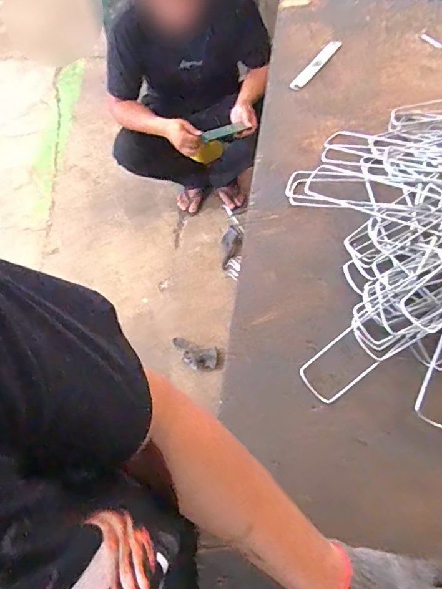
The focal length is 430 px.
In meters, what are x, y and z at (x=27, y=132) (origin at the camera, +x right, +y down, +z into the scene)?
(-0.944, -0.789, 2.086)

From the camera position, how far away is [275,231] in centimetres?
69.7

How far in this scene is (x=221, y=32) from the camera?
1369 mm

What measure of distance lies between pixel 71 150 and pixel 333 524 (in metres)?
1.998

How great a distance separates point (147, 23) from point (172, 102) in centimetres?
25.0

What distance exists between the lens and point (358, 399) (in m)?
0.563

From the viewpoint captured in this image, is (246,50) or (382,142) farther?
(246,50)

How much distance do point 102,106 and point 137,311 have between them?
1.125 m

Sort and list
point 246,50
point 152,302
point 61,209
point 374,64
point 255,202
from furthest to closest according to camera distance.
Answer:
point 61,209
point 152,302
point 246,50
point 374,64
point 255,202

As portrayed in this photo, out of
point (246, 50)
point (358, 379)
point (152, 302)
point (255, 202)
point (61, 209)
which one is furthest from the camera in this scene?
point (61, 209)

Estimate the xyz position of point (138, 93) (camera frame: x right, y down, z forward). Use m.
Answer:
(-0.297, -0.720, 1.537)

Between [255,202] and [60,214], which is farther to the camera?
[60,214]

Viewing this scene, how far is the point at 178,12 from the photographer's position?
4.391ft

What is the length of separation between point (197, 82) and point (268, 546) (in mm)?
1470

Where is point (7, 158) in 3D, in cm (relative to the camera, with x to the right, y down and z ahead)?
(-102.0, -65.3, 204.9)

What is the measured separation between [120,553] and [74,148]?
2.110 meters

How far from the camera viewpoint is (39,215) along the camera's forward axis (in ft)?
6.263

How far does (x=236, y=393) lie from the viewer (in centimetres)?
56.9

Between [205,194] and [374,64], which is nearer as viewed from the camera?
[374,64]

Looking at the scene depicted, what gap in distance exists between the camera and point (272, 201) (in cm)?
72.6

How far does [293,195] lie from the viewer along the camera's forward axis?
28.42 inches

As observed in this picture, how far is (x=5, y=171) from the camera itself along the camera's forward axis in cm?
202.9

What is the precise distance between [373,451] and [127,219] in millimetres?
1543
